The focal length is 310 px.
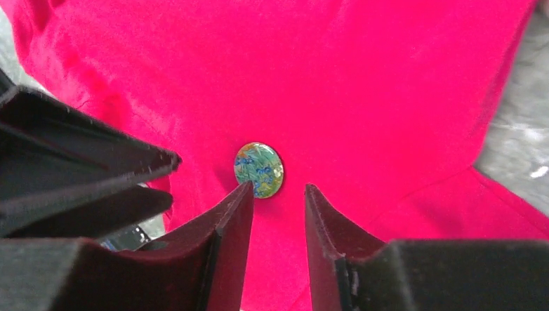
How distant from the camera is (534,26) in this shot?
138 mm

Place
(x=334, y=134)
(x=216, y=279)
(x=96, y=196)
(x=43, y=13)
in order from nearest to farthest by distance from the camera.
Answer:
(x=216, y=279), (x=96, y=196), (x=334, y=134), (x=43, y=13)

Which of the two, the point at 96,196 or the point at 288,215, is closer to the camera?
the point at 96,196

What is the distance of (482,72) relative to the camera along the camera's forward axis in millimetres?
148

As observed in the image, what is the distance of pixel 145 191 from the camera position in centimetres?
20.5

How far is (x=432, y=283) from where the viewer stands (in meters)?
0.030

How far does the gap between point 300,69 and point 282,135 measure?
0.048m

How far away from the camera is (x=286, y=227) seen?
23.7 centimetres

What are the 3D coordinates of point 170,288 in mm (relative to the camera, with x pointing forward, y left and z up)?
(52, 17, -22)

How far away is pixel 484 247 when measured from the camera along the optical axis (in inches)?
1.27

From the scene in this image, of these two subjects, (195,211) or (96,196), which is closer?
(96,196)

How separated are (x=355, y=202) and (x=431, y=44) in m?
0.105

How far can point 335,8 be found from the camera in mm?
178

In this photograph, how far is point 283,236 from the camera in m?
0.240

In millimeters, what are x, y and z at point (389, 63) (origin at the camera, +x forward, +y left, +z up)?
(172, -67, 53)

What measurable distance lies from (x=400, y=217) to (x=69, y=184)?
18.3cm

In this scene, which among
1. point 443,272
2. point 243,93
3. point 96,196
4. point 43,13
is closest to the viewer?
point 443,272

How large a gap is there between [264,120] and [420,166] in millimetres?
110

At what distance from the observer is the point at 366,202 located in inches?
7.75

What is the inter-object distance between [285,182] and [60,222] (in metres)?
0.136

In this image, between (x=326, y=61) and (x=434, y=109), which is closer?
(x=434, y=109)

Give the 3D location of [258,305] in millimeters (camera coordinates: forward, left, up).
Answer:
(274, 15, -135)

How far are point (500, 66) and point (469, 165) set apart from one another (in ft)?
0.176
